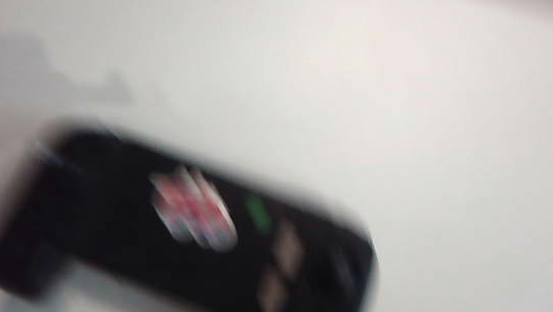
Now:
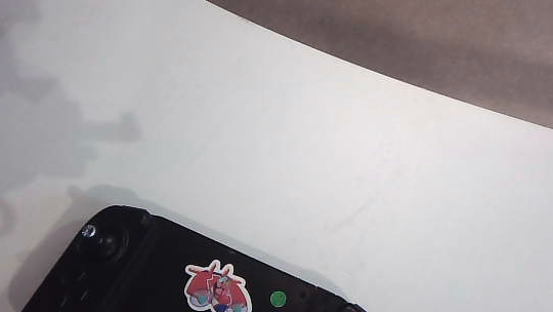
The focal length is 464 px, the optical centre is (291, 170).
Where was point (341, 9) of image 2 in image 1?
out of view
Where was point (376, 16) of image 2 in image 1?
out of view
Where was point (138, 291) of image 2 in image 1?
[113, 220]
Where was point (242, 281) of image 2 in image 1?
[223, 206]
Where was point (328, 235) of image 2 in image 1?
[314, 153]
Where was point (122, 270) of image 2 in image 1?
[93, 198]
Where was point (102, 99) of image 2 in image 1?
[61, 16]
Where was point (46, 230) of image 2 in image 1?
[13, 162]
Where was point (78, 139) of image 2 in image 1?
[38, 62]
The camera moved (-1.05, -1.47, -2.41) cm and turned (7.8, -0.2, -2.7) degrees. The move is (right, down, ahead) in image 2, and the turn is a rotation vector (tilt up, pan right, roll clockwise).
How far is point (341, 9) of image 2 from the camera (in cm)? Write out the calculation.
In image 1: out of view, so can't triangulate
Depth by eye ~ 136.6 cm
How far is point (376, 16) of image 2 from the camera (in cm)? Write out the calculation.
In image 1: out of view, so can't triangulate
Depth by eye ~ 134.8 cm
